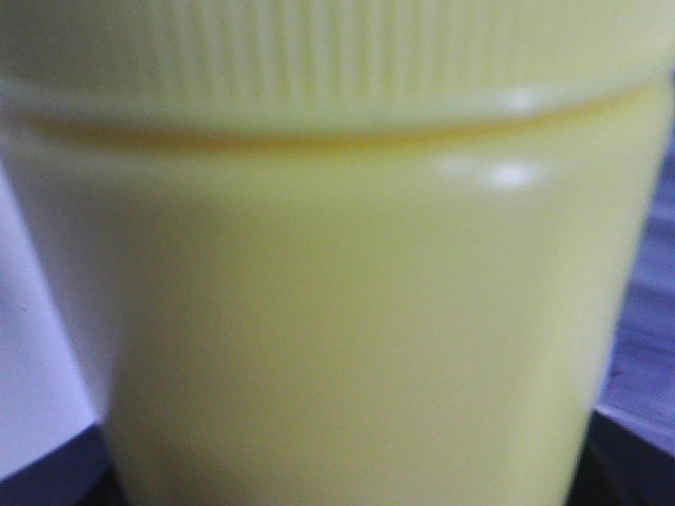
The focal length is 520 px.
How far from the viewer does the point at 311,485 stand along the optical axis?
0.062 m

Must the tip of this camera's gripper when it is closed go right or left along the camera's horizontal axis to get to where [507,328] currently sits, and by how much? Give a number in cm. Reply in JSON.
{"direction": "right", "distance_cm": 2.3}

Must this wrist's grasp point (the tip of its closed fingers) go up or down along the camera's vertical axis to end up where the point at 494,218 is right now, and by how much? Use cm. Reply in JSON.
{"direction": "up", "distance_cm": 3.5}

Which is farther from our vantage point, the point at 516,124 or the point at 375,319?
the point at 516,124

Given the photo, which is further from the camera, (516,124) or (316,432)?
(516,124)

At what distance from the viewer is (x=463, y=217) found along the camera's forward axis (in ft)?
0.240

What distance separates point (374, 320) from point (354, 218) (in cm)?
1.2

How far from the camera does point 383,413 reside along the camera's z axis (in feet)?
0.202

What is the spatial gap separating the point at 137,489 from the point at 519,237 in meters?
0.061

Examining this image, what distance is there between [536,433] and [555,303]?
0.85 inches

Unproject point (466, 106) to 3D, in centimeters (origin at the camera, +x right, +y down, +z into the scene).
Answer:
(1.9, -2.0, 7.7)

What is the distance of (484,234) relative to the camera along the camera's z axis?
0.075m

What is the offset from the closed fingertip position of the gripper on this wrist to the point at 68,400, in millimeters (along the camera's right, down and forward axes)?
(-150, 56, 173)

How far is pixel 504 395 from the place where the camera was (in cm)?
7.8

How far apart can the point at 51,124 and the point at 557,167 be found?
0.078m

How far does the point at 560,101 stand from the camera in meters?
0.078

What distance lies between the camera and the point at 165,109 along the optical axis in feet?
0.201

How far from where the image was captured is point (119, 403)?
0.064m

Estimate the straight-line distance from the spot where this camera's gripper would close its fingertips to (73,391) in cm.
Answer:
23.5

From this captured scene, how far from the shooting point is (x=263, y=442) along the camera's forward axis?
0.202ft

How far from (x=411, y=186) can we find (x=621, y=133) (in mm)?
58

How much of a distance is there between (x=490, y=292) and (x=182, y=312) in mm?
41

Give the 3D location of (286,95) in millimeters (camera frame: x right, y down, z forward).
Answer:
(-6, -17, 62)

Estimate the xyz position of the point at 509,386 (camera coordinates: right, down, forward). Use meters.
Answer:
(0.026, 0.022, 0.079)
